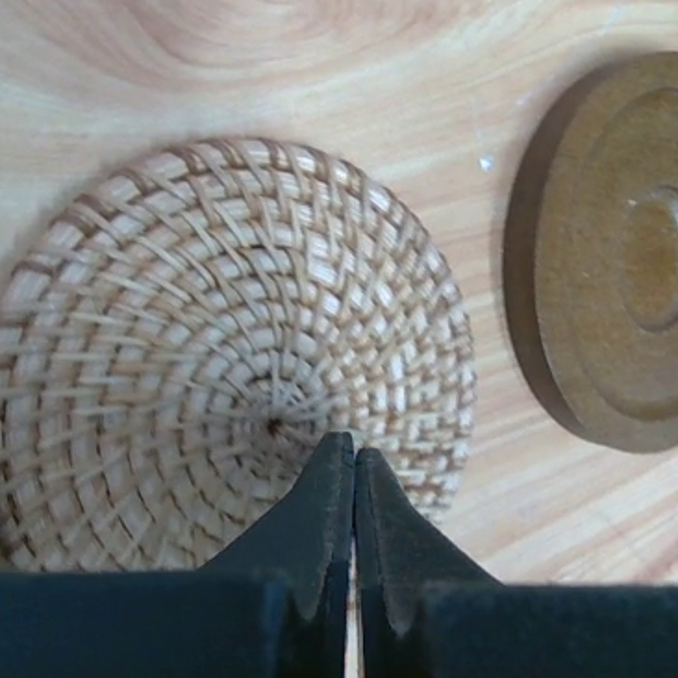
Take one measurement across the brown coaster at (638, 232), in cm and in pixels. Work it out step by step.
Physical size ≈ 10.5 cm
Opposite edges: (639, 58), (639, 451)
Size in pixels = 451 - 58 = 393 px
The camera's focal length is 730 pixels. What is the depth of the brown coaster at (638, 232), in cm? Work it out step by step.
Depth = focal length · physical size / size in pixels = 730 · 10.5 / 393 = 19.5 cm
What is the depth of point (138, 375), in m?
0.129
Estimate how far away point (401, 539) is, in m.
0.092
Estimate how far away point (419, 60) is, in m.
0.159
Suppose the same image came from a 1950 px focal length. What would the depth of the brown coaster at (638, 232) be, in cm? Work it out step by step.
Depth = focal length · physical size / size in pixels = 1950 · 10.5 / 393 = 52.1 cm
